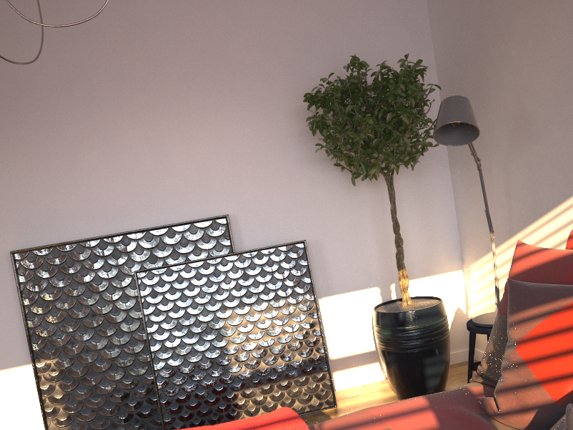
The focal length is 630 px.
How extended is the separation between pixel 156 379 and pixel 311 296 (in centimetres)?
103

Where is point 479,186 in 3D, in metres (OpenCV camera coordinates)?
(1.16, -0.17, 3.82)

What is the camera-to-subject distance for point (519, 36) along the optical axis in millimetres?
3201

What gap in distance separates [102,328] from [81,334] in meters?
0.12

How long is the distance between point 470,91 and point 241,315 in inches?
74.1

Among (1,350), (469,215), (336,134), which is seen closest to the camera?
(336,134)

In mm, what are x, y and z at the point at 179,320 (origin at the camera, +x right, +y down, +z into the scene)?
(-619, 610, 3640)

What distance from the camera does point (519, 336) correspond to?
2.01 m

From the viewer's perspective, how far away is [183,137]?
3837 millimetres

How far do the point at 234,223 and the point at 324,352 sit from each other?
37.6 inches

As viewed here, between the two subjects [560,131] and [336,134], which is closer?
[560,131]

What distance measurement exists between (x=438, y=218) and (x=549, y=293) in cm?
212

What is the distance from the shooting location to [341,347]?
4040 mm

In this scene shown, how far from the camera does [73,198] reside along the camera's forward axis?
3.72 metres

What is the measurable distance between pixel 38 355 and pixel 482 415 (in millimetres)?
2598

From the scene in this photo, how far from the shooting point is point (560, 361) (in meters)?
1.83

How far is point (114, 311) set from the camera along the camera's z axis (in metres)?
3.66

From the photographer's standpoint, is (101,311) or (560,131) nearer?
(560,131)

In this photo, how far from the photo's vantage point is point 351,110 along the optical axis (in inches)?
143

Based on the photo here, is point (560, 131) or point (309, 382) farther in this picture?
point (309, 382)

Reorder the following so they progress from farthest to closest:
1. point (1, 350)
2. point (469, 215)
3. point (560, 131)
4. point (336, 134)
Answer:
point (469, 215) → point (1, 350) → point (336, 134) → point (560, 131)

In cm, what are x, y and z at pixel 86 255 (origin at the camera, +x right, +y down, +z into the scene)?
(-115, 23, 365)

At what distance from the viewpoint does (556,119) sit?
3001 millimetres
